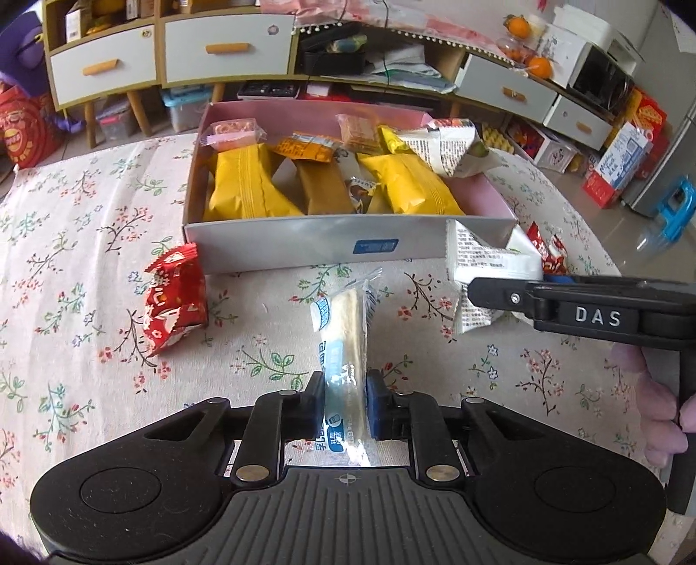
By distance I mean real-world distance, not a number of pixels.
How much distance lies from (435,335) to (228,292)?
5.47 inches

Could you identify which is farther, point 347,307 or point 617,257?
point 617,257

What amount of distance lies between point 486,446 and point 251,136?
0.251 metres

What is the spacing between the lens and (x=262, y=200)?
0.193 m

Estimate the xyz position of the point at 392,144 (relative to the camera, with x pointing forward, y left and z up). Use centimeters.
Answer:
(30.1, -4.4, 15.8)

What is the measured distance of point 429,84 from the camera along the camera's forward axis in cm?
85.7

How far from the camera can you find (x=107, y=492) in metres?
0.043

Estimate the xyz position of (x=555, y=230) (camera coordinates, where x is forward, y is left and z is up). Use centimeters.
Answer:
(33.1, -25.0, 8.4)

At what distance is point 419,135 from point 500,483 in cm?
26.4

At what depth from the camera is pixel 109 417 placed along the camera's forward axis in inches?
5.55

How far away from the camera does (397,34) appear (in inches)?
29.81

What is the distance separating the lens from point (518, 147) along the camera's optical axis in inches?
49.76

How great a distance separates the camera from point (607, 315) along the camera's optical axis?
0.096 metres

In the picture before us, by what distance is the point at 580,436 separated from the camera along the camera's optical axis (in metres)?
0.184

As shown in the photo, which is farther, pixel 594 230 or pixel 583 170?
pixel 583 170

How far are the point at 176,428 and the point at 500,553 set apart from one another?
0.083 meters

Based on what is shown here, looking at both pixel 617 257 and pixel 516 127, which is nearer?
pixel 617 257
